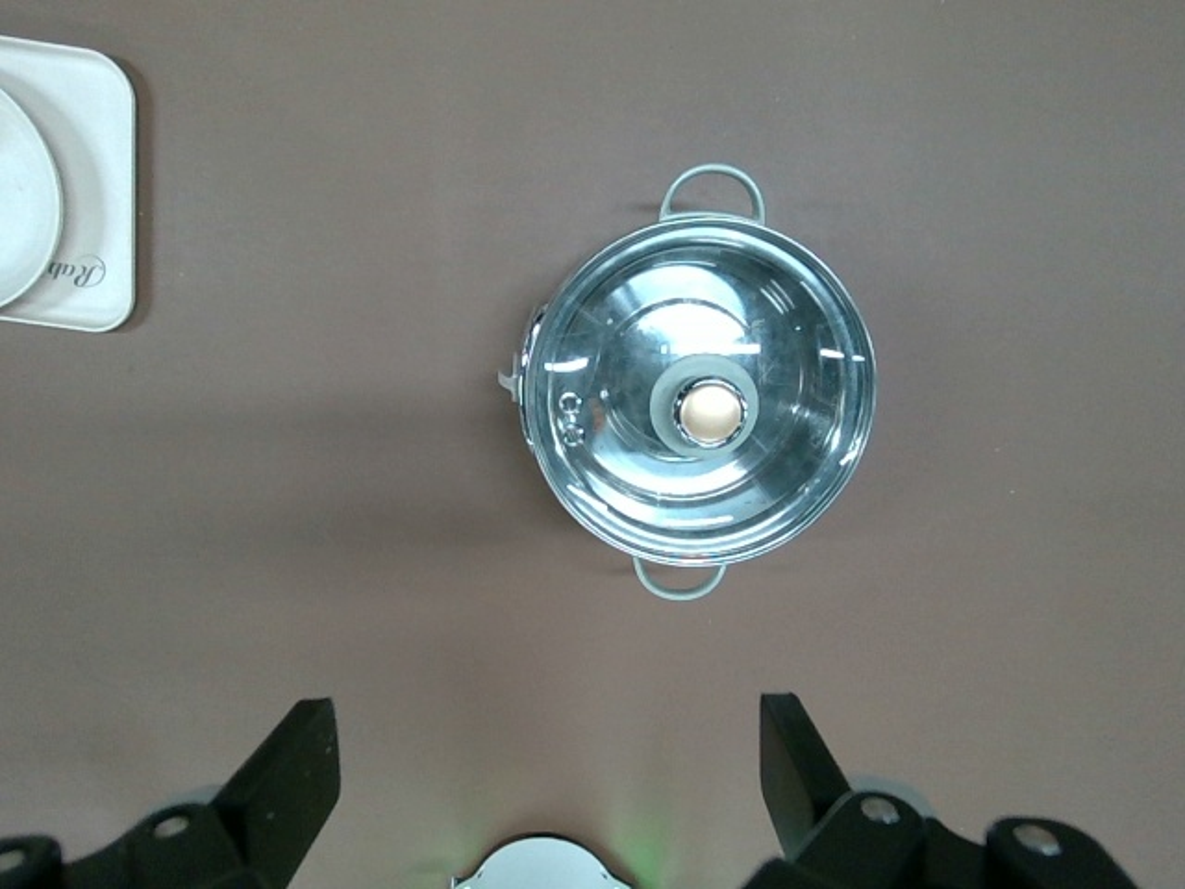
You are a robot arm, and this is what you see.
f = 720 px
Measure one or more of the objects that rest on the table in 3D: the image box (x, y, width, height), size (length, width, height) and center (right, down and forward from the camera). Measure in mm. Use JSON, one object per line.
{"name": "silver pot with glass lid", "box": [500, 165, 376, 433], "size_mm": [284, 251, 181], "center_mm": [83, -18, 533]}

